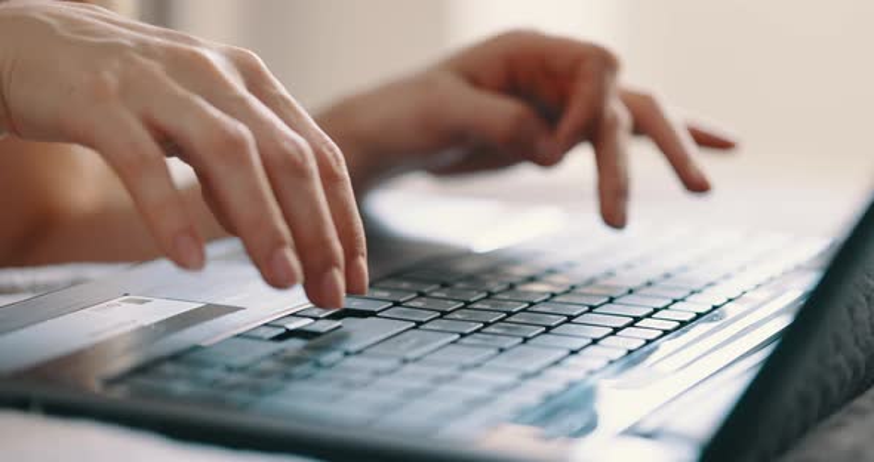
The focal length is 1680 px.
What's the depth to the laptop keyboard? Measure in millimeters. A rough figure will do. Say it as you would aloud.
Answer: Five hundred seventy millimetres
